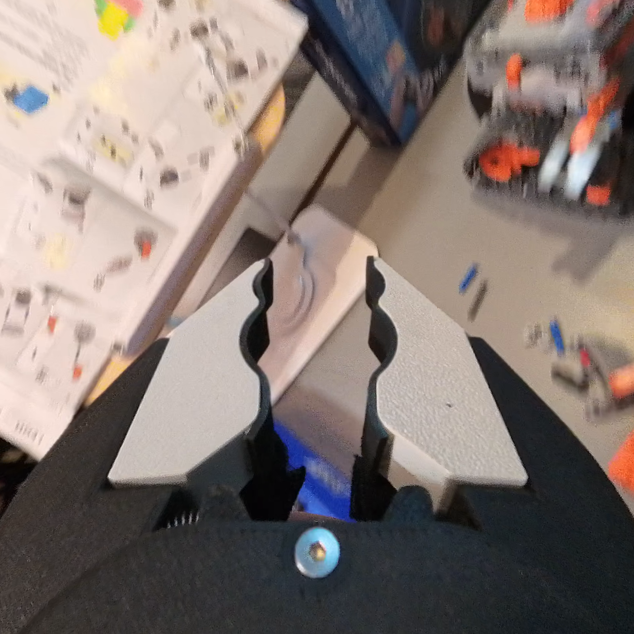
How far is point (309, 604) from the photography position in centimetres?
4.6

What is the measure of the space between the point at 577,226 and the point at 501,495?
0.951ft

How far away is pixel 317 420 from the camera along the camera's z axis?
37.4cm

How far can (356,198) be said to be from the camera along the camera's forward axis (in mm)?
437

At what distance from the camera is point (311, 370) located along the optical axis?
1.307 ft

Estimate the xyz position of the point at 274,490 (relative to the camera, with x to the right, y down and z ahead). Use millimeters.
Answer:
(-32, 130, 284)

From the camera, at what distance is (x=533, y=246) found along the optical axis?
290mm

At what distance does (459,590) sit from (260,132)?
1.068 feet

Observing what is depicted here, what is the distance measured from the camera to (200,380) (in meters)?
0.082

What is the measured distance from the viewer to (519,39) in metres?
0.219

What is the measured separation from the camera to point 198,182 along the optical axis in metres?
0.295

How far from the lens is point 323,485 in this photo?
291mm

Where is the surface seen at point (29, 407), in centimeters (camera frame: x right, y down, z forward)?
(-25.2, 7.8, 32.5)

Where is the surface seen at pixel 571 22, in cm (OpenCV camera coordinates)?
(14.7, -17.1, 20.1)
